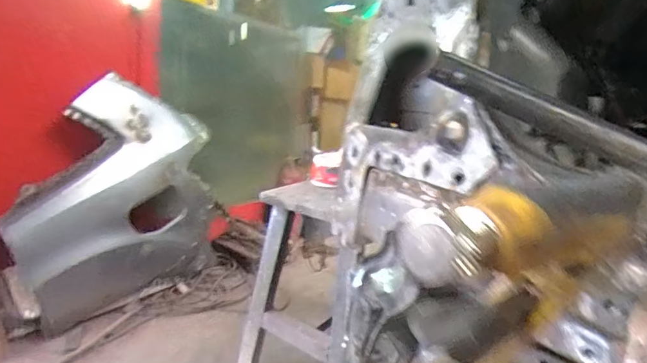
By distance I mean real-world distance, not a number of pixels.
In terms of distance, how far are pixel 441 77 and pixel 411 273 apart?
0.587 feet

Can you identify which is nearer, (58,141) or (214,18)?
(58,141)

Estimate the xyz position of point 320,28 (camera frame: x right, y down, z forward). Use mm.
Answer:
(-19, -979, 2746)

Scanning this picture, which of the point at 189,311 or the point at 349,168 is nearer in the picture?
the point at 349,168

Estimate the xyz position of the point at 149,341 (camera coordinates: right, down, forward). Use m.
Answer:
(-0.572, 0.527, 1.394)

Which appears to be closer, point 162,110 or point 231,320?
point 231,320

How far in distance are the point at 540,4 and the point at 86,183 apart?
1.526 metres

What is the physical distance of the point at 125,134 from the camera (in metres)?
1.598

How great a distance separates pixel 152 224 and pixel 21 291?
455 mm

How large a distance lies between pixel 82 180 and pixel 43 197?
13.3 cm

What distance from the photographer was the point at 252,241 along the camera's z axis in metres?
1.995

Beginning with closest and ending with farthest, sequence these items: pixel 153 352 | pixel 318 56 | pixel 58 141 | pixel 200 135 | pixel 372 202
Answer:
pixel 372 202, pixel 153 352, pixel 58 141, pixel 200 135, pixel 318 56

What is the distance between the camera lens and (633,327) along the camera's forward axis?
221mm

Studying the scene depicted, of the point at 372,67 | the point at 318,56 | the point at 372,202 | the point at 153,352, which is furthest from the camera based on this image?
the point at 318,56

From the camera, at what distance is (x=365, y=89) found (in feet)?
1.907

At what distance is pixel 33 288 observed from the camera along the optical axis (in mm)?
1360

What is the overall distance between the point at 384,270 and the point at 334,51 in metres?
2.458

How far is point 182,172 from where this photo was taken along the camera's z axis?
5.679 feet

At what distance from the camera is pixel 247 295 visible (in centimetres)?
174.3

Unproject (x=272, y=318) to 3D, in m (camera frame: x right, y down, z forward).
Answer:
(-0.144, 0.387, 1.201)

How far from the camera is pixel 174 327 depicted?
4.905ft

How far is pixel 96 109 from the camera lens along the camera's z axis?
1576 millimetres

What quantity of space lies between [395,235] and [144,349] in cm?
122.2
